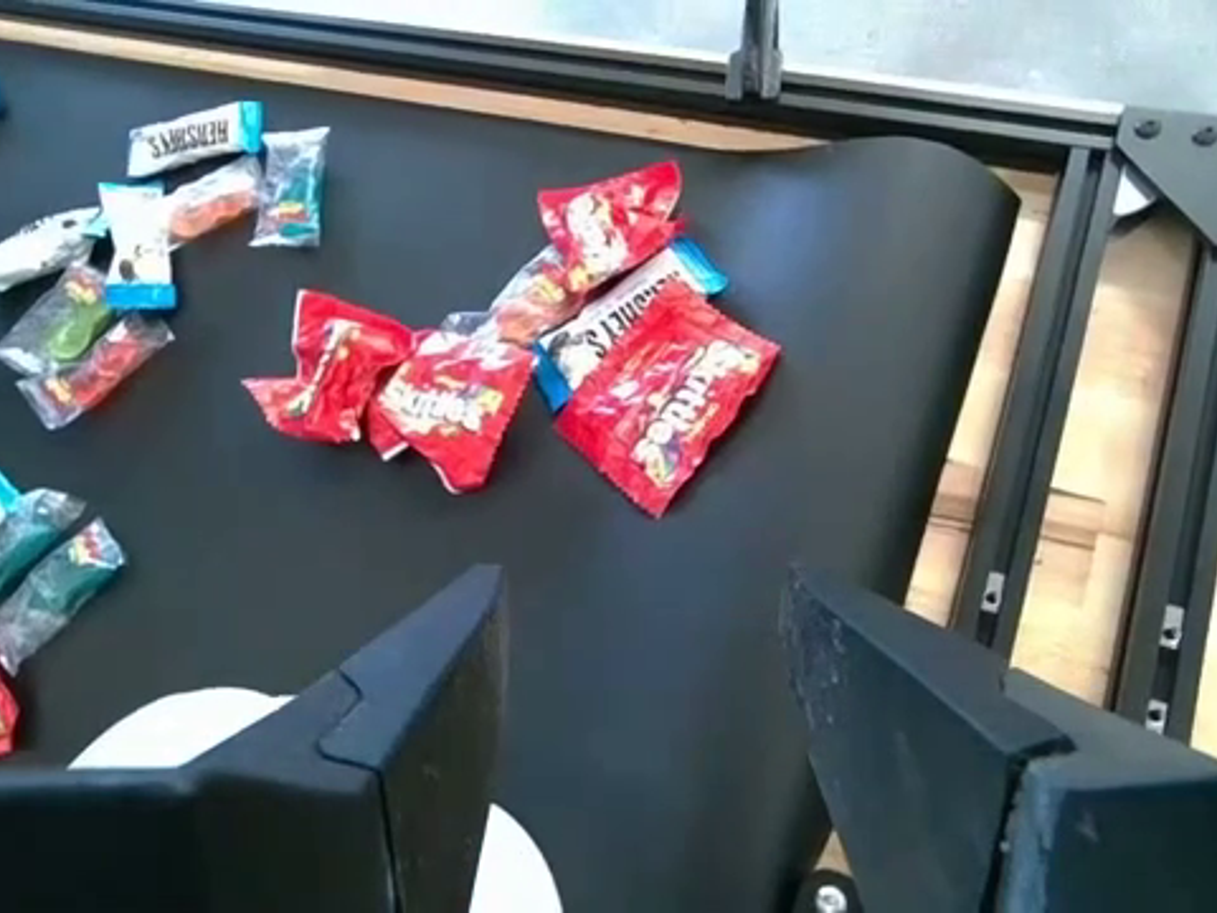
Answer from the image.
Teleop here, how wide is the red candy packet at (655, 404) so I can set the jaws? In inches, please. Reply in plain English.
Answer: About 3.2 inches across.
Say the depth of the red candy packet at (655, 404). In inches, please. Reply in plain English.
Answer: 13.2 inches.
